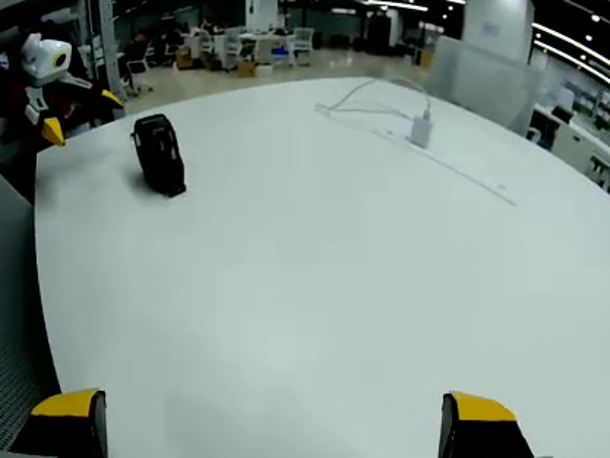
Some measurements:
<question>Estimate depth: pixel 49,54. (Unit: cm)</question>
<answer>26.6 cm.</answer>
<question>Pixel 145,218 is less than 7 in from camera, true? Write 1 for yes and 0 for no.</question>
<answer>0</answer>
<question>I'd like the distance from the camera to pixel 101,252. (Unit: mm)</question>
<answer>243 mm.</answer>
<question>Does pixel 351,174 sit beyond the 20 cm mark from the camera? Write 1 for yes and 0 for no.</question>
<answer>1</answer>
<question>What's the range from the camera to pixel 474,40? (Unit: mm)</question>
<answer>3370 mm.</answer>
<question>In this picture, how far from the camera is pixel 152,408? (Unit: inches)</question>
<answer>5.8 in.</answer>
